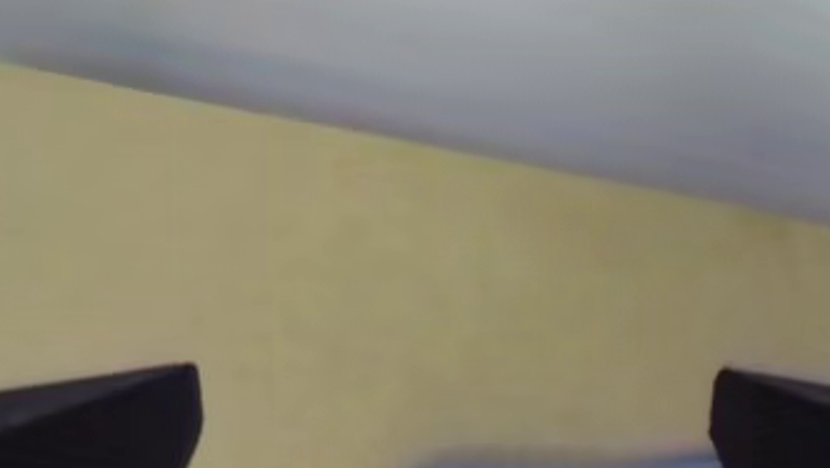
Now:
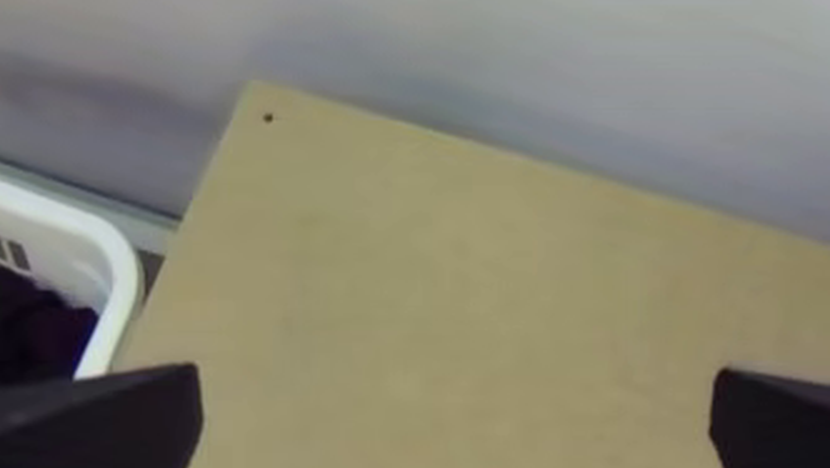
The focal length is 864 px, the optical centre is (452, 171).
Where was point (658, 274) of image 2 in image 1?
[347, 214]
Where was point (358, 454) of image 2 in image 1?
hidden
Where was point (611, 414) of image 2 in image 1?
[295, 370]
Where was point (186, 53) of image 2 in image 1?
out of view
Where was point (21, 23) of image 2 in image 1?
out of view
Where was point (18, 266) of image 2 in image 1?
out of view
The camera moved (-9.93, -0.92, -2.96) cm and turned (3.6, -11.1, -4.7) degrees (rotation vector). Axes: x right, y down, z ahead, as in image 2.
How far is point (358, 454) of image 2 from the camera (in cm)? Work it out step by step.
In image 1: hidden, so can't triangulate
Depth: about 45.5 cm
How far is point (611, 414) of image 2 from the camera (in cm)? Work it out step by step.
In image 1: (295, 370)
Lens distortion: too large to triangulate
Depth: about 48.6 cm
